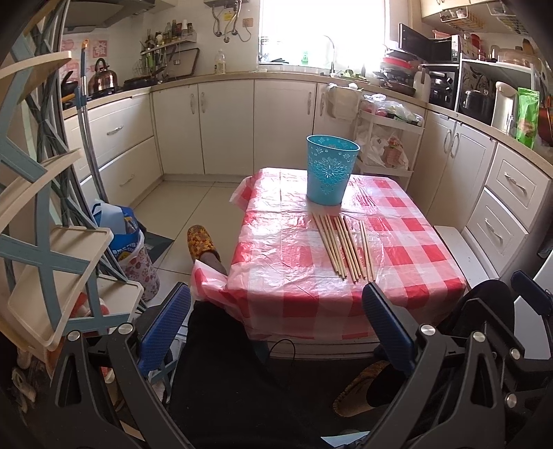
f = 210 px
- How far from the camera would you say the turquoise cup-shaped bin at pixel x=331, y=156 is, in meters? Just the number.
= 0.455
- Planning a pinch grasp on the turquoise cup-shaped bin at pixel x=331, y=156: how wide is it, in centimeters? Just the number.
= 11.1
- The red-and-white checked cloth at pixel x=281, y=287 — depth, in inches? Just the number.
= 12.9
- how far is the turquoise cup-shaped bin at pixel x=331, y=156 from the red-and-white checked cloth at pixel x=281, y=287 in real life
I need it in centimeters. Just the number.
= 30.8
